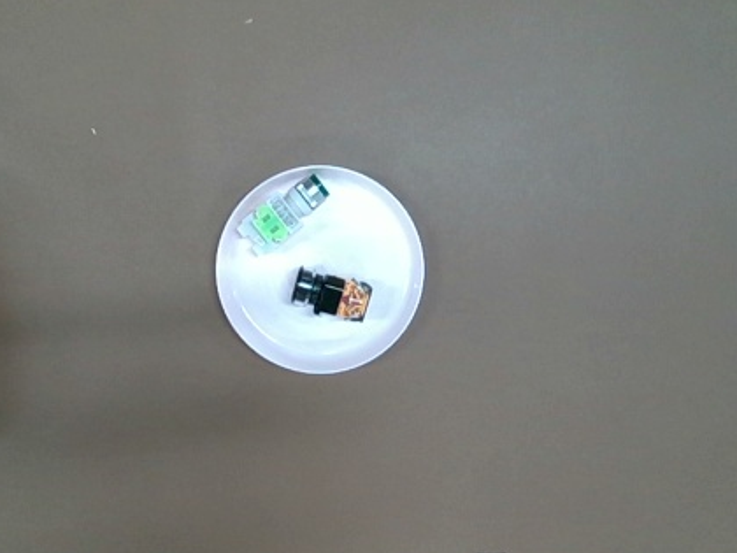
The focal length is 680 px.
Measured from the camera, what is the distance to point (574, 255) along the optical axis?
0.634 m

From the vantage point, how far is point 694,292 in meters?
0.643

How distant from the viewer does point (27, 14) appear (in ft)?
1.932

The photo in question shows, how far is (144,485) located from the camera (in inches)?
24.83

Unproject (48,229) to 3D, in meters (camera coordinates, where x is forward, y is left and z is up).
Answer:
(0.605, 0.293, 0.044)

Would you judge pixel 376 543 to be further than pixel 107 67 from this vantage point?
Yes

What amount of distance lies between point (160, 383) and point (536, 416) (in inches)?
14.00

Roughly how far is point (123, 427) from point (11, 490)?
13.2 centimetres

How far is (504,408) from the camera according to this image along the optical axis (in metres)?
0.643

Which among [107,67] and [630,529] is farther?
[630,529]

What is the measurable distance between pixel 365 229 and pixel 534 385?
0.706 ft

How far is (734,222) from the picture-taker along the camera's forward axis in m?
0.639

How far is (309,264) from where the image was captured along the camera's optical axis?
619mm

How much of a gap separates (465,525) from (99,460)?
36.0cm

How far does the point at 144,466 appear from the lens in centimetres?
62.9

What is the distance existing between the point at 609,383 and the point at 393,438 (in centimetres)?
20.8

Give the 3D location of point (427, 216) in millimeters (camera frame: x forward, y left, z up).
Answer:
(624, -52, 53)

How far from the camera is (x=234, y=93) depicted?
60.5cm

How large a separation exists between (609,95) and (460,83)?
13.2 centimetres

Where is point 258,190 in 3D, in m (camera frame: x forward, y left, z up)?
(0.596, 0.097, 0.075)
